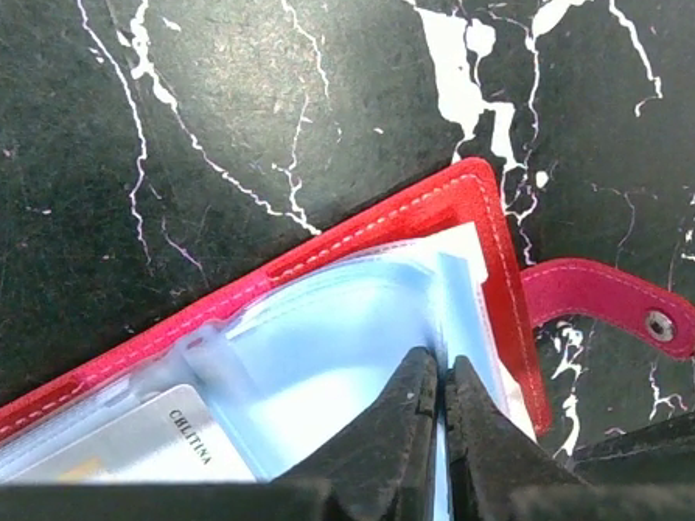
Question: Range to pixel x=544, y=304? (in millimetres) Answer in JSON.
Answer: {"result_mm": 192}

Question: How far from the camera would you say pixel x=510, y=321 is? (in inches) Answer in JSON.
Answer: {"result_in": 7.2}

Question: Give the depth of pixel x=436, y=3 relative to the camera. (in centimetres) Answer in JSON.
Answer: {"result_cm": 14.2}

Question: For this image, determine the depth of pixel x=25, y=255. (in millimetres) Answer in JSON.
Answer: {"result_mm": 133}

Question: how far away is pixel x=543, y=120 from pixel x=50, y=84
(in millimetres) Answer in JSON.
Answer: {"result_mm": 108}

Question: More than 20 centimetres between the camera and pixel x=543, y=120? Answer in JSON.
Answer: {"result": false}

